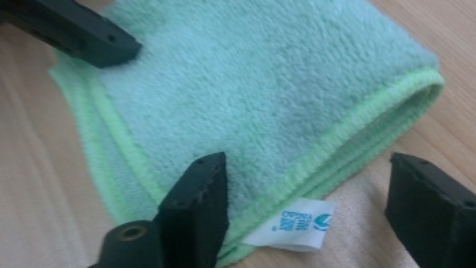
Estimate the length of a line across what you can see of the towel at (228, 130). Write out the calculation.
True span ~ 11.6 cm
Edges: (80, 130), (405, 130)
Span in pixels = 405 - 80 = 325 px
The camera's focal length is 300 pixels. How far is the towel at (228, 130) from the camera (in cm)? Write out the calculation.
Distance from the camera = focal length * true span / span in pixels = 300 * 11.6 / 325 = 10.7 cm
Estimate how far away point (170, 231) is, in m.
0.07
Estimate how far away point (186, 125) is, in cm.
10.0
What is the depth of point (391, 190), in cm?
8.7
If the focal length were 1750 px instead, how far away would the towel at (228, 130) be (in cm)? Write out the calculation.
Distance from the camera = focal length * true span / span in pixels = 1750 * 11.6 / 325 = 62.5 cm
